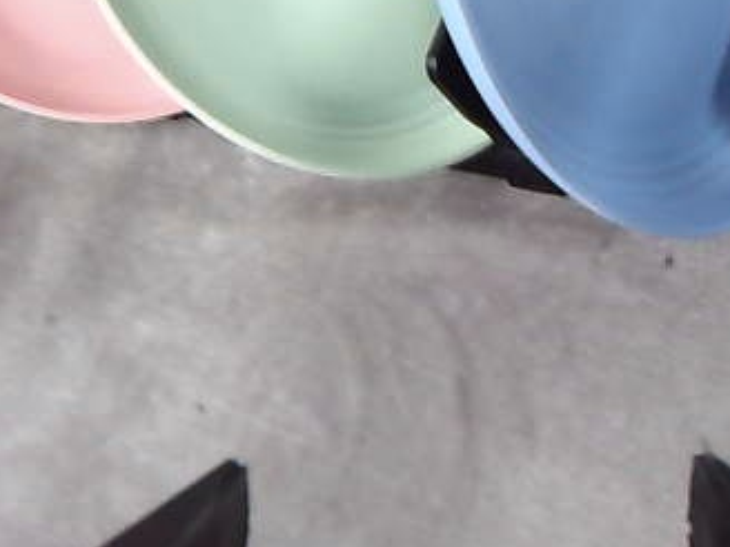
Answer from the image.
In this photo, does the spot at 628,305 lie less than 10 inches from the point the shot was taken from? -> no
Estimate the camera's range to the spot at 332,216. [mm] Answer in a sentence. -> The camera sees the spot at 332,216 at a depth of 432 millimetres.
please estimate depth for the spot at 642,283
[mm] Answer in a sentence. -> The spot at 642,283 lies at roughly 351 millimetres from the camera.
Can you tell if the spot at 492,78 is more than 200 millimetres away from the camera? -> yes
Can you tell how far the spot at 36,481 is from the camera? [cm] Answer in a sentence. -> Looking through the camera, the spot at 36,481 is about 46.5 centimetres away.
